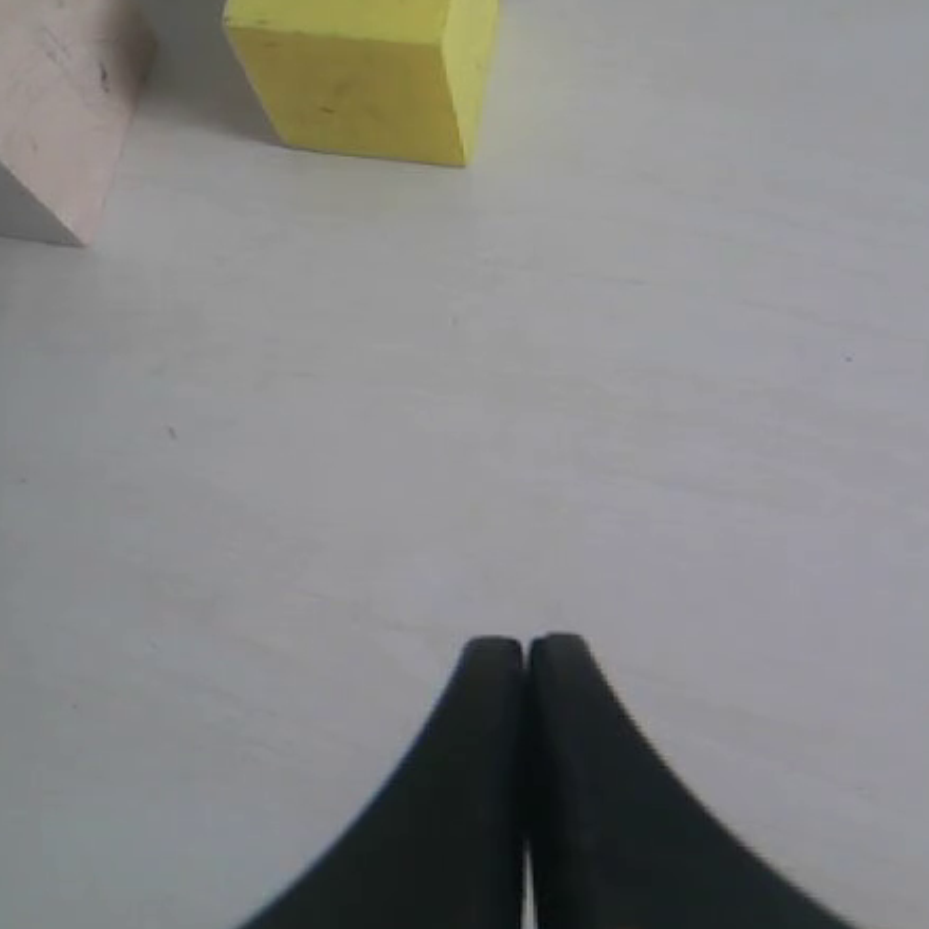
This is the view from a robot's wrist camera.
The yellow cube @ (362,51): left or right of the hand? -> That's left.
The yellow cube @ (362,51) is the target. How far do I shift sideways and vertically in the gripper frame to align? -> You'd move 39 mm left and 69 mm up.
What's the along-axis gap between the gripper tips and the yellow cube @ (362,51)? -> 196 mm forward.
